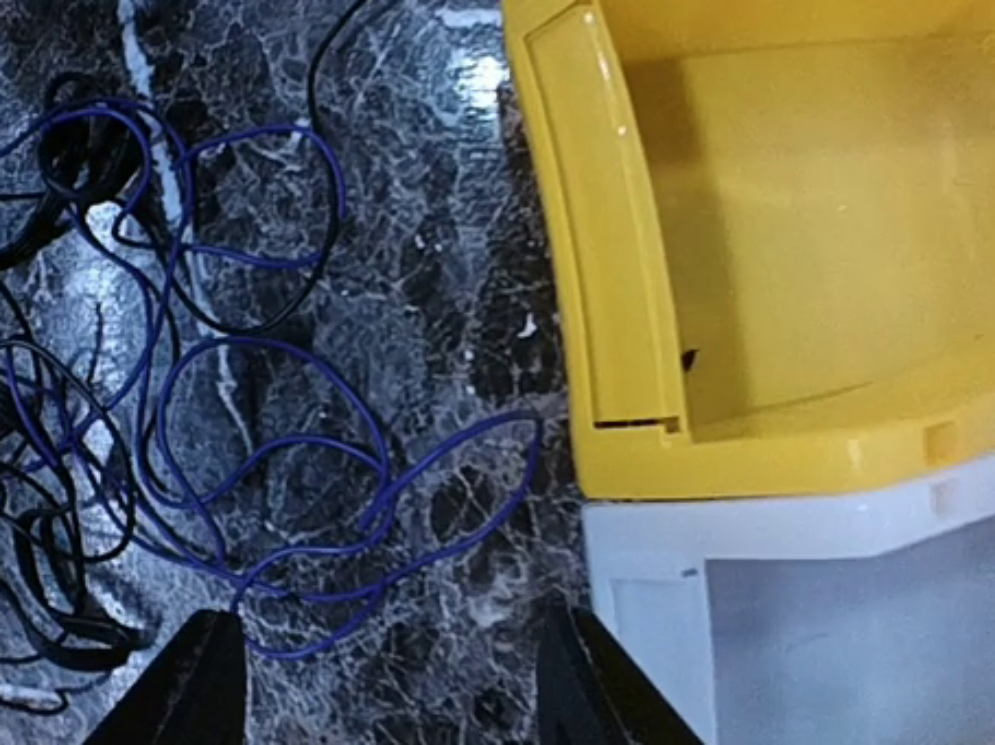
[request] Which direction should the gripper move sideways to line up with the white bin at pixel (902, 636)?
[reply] right
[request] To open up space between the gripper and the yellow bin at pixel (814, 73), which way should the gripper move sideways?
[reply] left
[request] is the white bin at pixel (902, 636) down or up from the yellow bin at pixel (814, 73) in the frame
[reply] down
